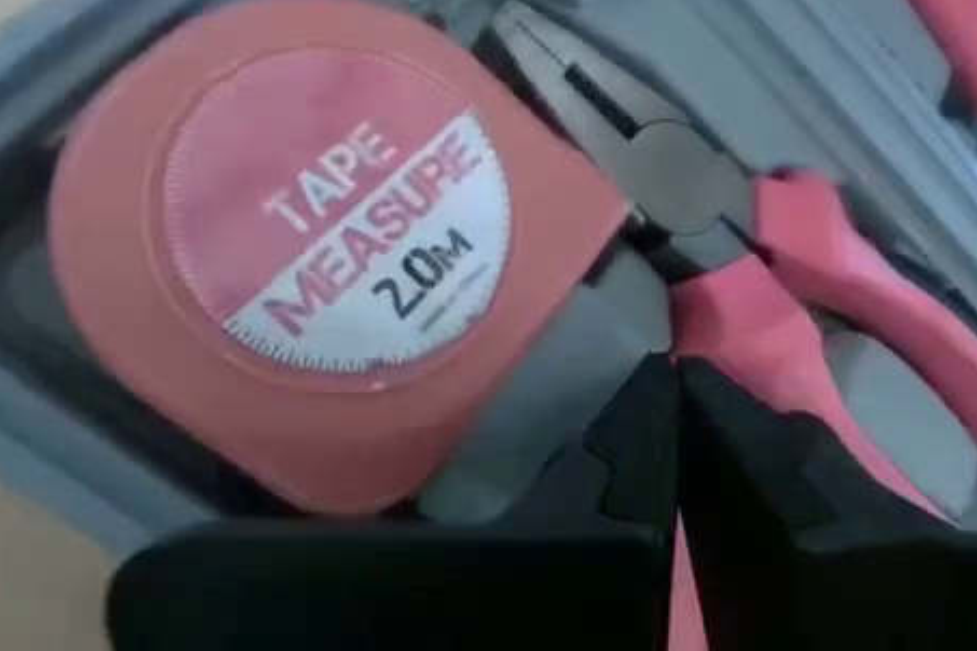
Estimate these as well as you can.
Question: Is the round-faced red tape measure near (335, 227) too broad to fit between fingers with a 30 mm opening?
Answer: yes

Question: Direction check: does moving the pliers near (758, 251) to the round-faced red tape measure near (335, 227) mean going left or right in the image?
Answer: left

Question: Would a robot that picked up the round-faced red tape measure near (335, 227) and carried it to the pliers near (758, 251) need to move it farther from the camera or closer to the camera?
Answer: farther

